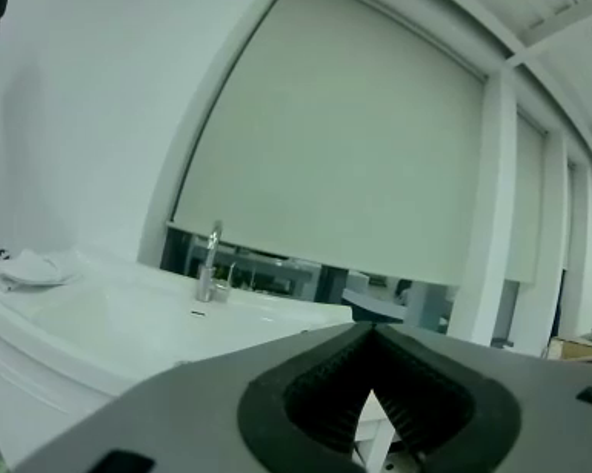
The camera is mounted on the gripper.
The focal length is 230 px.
1. Need depth of the tap near (208, 266) from the camera.
(A) 1409 millimetres (B) 733 millimetres
B
2. Find the distance between the spot at pixel (500, 80) and the camera.
(A) 1006 millimetres (B) 588 millimetres
A
3. What is the distance between the tap near (208, 266) and the spot at pixel (397, 26), measured point to point?
(A) 3970 millimetres (B) 2566 millimetres (C) 1659 millimetres
C
4. Quick one: depth of the spot at pixel (308, 46)?
(A) 963 millimetres (B) 268 millimetres (C) 508 millimetres
A
